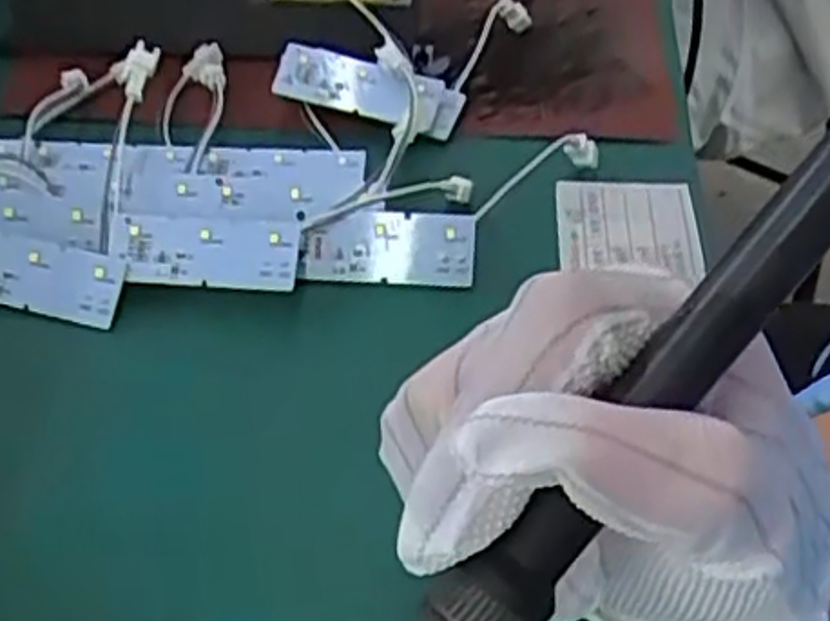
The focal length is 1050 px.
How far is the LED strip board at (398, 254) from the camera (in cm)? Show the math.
Opposite edges: (302, 244), (475, 253)
Actual span ≈ 6.0 cm
Span in pixels = √((475 - 302)² + (253 - 244)²) = 173 px
Depth = focal length × actual span / span in pixels = 1050 × 6.0 / 173 = 36.4 cm
